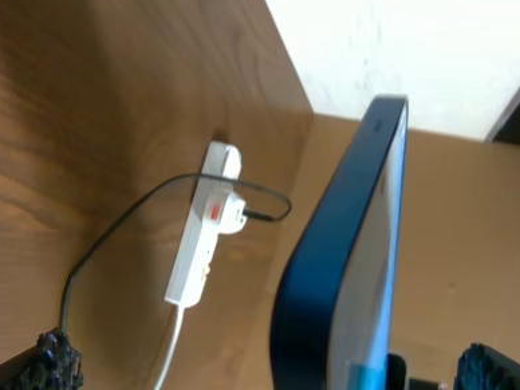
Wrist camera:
### Need depth of the white adapter near (x=216, y=213) from the camera.
50.7 cm

### sideways move needed to align with the white adapter near (x=216, y=213)?
left by 6.1 cm

